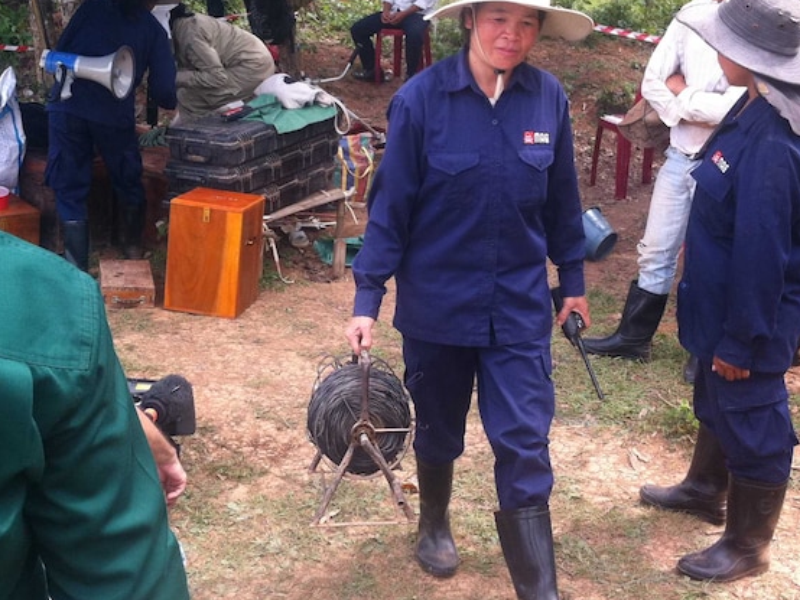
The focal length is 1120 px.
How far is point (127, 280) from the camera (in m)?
6.63
